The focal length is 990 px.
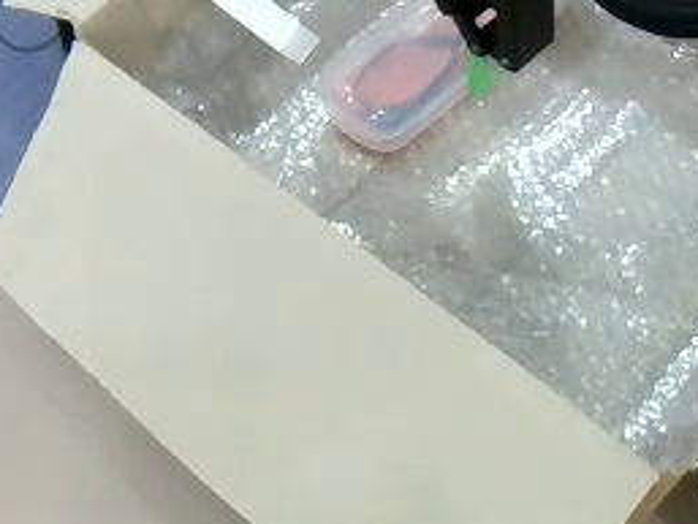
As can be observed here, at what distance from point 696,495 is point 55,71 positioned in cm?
156.7

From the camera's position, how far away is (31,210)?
1.595 ft

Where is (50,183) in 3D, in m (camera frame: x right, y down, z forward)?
(-0.150, -0.041, 0.480)

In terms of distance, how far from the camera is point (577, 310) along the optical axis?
0.472 m

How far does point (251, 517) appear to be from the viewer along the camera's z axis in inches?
16.70

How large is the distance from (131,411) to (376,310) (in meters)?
0.139

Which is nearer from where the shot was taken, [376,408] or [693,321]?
[376,408]

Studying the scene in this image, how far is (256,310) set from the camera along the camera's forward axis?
1.379ft

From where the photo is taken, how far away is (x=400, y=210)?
1.677ft

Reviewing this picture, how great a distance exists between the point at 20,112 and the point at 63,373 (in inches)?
52.91

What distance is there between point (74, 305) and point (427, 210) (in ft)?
0.607

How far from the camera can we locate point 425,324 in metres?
0.384

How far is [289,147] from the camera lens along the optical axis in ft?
1.761

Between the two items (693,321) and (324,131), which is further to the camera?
(324,131)

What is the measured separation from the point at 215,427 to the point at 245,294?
0.062 meters

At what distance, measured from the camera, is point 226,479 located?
430mm

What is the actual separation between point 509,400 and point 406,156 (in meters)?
0.195

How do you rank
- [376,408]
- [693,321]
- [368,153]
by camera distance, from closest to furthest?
[376,408]
[693,321]
[368,153]

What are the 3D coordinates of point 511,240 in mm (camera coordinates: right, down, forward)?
(82, -12, 496)

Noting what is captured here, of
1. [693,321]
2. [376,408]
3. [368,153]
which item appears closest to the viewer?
[376,408]

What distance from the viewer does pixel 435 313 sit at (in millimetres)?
382

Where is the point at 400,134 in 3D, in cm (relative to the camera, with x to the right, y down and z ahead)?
(2.6, -6.7, 51.4)
